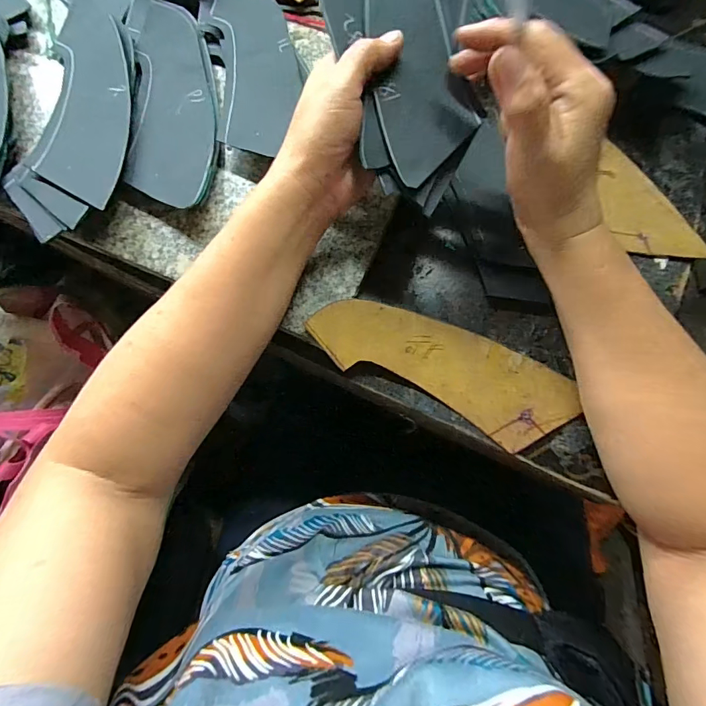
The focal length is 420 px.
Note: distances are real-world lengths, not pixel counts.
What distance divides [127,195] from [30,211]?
0.214ft

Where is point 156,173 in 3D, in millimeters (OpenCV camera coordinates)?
(-148, -136, 297)

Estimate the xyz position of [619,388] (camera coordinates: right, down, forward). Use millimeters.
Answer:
(157, 19, 261)

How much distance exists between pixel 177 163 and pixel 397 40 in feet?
0.59

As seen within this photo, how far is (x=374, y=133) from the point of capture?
24.8 cm

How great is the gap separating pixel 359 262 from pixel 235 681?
252 mm

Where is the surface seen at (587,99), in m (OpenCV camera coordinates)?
(0.118, -0.130, 0.206)

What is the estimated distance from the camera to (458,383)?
0.30 m

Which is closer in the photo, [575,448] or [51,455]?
[51,455]

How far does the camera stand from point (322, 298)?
300mm

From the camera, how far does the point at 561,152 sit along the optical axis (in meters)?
0.21

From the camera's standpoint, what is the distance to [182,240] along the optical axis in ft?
1.00

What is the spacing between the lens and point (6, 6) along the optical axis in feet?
1.07

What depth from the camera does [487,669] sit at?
23.8 cm

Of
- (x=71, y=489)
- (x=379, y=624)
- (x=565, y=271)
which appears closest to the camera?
(x=71, y=489)

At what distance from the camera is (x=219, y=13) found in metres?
0.32

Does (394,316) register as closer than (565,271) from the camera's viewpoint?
No

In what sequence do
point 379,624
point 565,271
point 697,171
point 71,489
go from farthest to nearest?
point 697,171 > point 379,624 > point 565,271 > point 71,489

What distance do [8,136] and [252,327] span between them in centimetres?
26.4

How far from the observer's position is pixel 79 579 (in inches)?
7.66

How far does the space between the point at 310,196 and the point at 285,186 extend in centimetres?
1.7

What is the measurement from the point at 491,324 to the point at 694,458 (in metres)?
0.14
